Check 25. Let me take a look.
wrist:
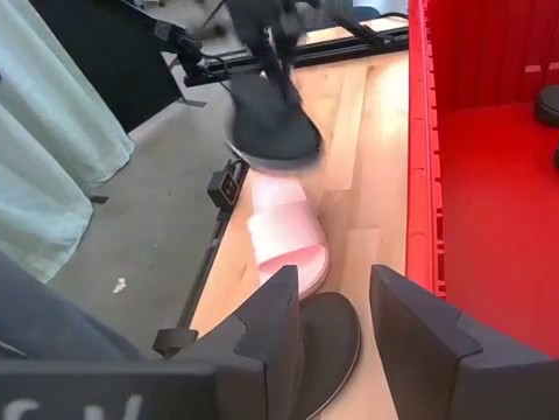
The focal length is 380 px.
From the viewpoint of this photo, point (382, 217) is twenty inches away.
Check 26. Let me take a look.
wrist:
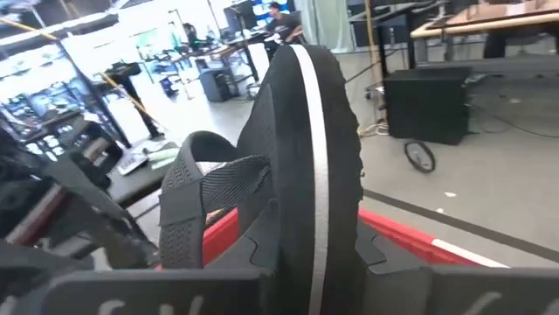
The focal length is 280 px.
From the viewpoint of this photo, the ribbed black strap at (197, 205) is five inches away.
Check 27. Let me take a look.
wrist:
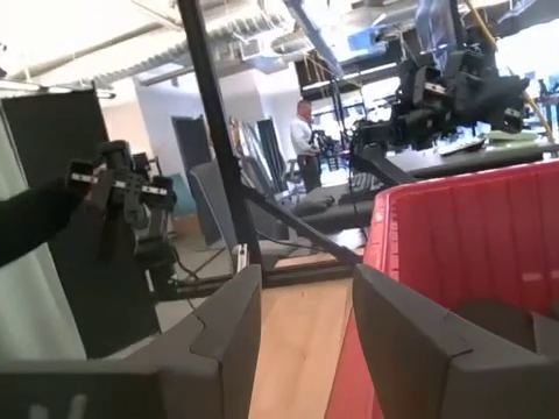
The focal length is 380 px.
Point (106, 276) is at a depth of ninety-six inches.
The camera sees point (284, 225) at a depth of forty inches.
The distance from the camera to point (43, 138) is eighty-nine inches.
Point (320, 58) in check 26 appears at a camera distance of three inches.
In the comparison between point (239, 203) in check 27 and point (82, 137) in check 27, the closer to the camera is point (239, 203) in check 27.
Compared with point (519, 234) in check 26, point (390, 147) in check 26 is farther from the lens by thirty-nine inches.
